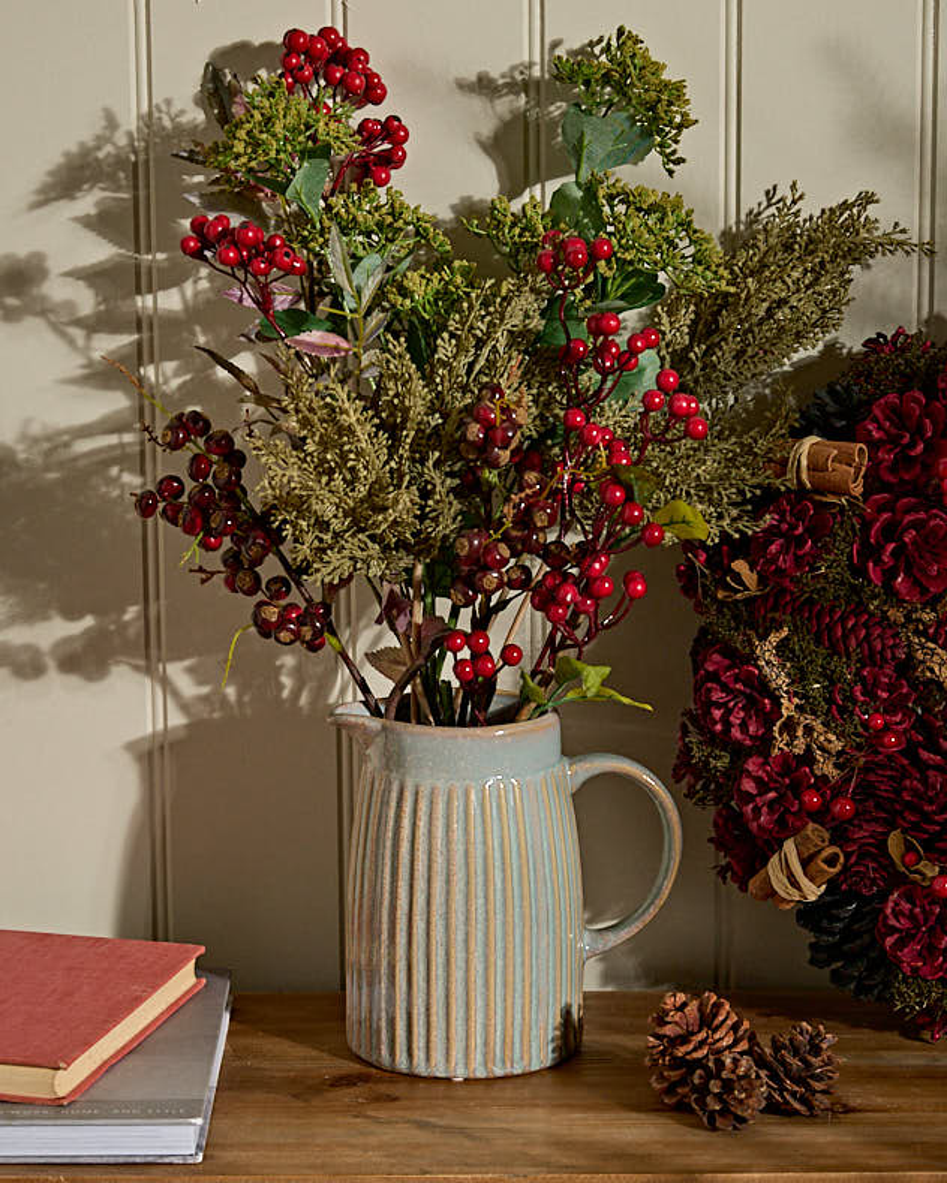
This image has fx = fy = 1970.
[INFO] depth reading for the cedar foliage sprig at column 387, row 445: 98.2 cm
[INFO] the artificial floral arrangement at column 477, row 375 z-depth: 99.9 cm
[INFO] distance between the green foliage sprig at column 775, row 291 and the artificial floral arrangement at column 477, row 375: 17.9 cm
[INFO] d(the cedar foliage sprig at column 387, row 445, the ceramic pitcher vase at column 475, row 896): 24.0 cm
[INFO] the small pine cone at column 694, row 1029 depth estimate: 101.0 cm
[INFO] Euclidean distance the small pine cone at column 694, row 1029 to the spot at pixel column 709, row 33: 56.7 cm
